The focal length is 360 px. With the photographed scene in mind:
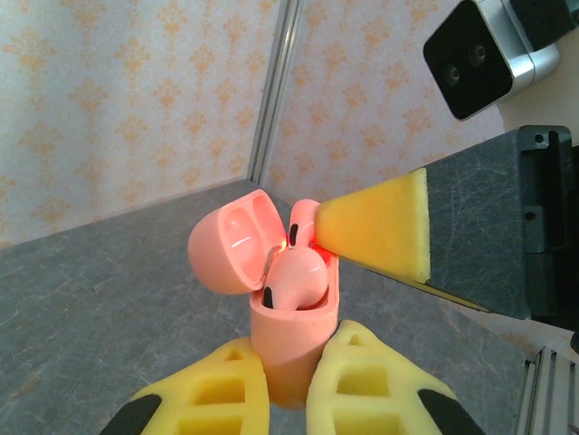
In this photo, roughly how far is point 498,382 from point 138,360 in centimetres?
53.1

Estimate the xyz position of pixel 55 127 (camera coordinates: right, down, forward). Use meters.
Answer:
(-0.346, -0.137, 0.531)

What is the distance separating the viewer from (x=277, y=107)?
85.0 cm

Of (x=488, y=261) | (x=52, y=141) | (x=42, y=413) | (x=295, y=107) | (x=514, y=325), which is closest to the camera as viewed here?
(x=488, y=261)

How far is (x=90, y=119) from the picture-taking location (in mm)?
564

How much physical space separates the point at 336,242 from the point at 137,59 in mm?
588

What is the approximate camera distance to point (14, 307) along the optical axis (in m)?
0.461

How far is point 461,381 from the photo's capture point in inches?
20.97

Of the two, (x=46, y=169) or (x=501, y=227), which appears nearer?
(x=501, y=227)

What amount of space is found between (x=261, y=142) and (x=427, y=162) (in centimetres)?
40.2

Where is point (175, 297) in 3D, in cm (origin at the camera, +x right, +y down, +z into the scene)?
(-16.6, 12.1, 54.1)

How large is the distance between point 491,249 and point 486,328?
28.20 inches

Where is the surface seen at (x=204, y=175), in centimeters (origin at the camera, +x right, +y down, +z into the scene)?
(-18.9, -10.0, 82.8)

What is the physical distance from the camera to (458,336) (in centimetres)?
61.4

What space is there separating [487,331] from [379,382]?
2.284ft

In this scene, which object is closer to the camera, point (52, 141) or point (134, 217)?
point (52, 141)

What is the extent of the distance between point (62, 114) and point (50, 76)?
0.057 m

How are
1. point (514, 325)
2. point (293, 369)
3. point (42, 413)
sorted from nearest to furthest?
point (293, 369) → point (42, 413) → point (514, 325)

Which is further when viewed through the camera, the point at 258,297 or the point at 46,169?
the point at 46,169

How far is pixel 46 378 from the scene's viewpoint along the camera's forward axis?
0.397 metres

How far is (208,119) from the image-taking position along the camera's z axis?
29.71 inches

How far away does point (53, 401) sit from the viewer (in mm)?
380

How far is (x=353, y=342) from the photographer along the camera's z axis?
8.3cm
